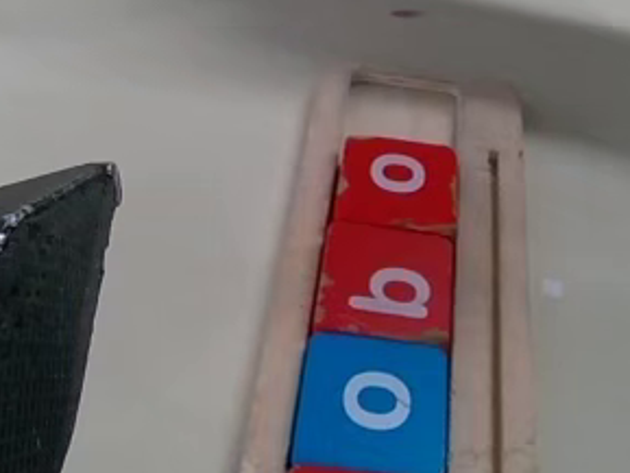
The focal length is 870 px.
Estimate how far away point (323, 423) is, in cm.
17.5
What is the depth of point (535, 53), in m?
0.28
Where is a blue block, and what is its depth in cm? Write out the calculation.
Location: (373, 393)
Edge pixels: (298, 396), (448, 415)
Size in pixels = √((448 − 298)² + (415 − 396)²) = 151 px
True size ≈ 3.1 cm
Depth = focal length × true size / size in pixels = 870 × 3.1 / 151 = 17.9 cm
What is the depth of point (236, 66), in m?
0.27
